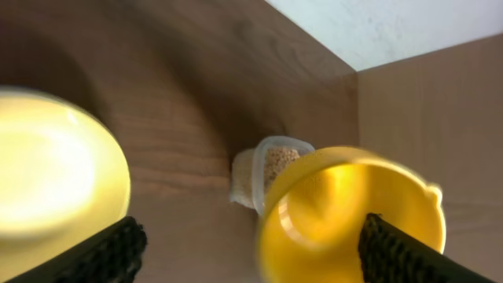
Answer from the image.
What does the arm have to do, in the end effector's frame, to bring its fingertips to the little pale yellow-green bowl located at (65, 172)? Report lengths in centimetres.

left by 14.3 centimetres / down by 3.4 centimetres / forward by 9.2 centimetres

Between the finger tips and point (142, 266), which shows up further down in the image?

point (142, 266)

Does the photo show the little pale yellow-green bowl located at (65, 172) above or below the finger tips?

above

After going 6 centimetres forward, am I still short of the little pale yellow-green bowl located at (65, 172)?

yep

